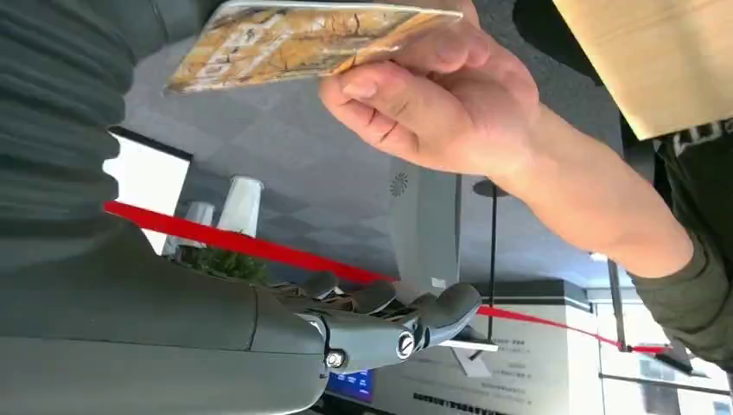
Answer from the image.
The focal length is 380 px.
**Question:** How far away from the viewer does the surface at (x=238, y=213) sit (metres)? Digits only.
**Answer:** 2.60

**Question:** How far away from the viewer does the surface at (x=151, y=220) sit (metres)? Digits only.
**Answer:** 1.00

**Question:** How far away from the viewer does the surface at (x=232, y=264) sit (metres)? Digits only.
**Answer:** 2.42

**Question:** How far away from the viewer does the surface at (x=436, y=283) sit (metres)? Digits only.
**Answer:** 1.20

**Question:** How far away from the viewer does the surface at (x=468, y=339) sit (metres)? Digits only.
**Answer:** 1.14

